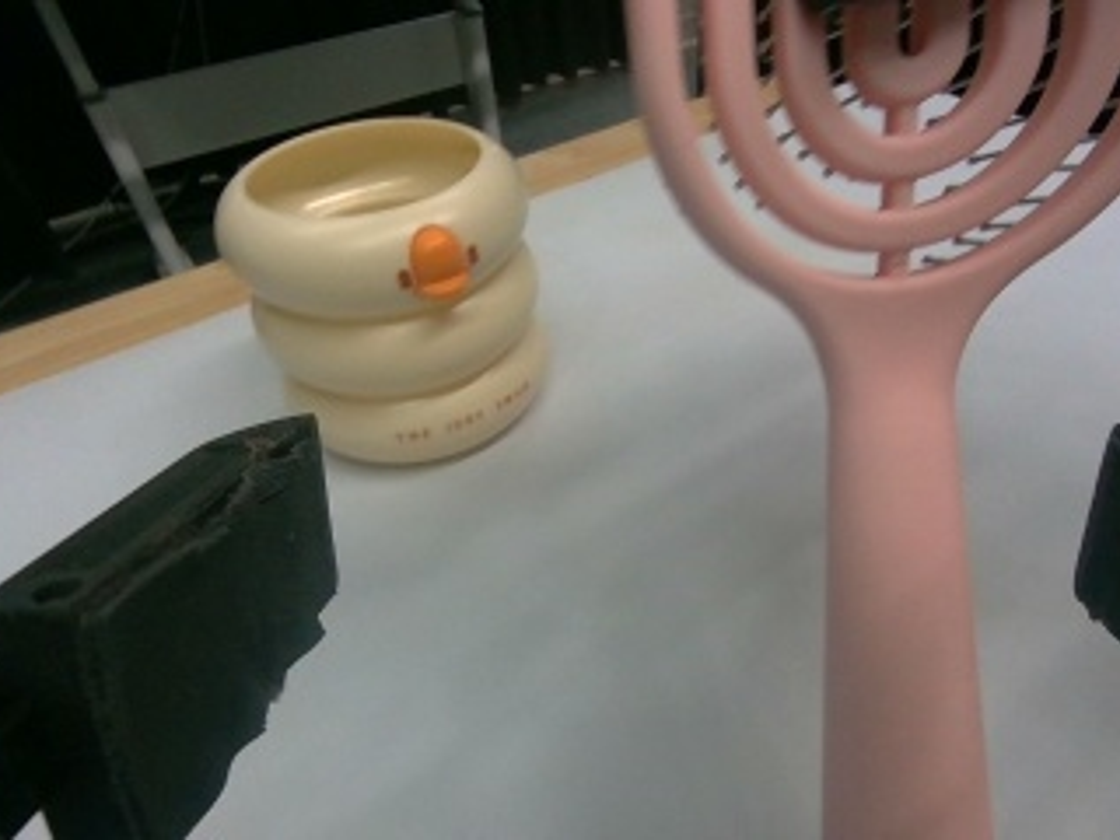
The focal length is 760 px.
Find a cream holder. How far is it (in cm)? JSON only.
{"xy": [407, 306], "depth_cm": 23.7}
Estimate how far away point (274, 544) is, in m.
0.072
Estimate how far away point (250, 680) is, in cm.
7.0
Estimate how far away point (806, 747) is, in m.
0.202
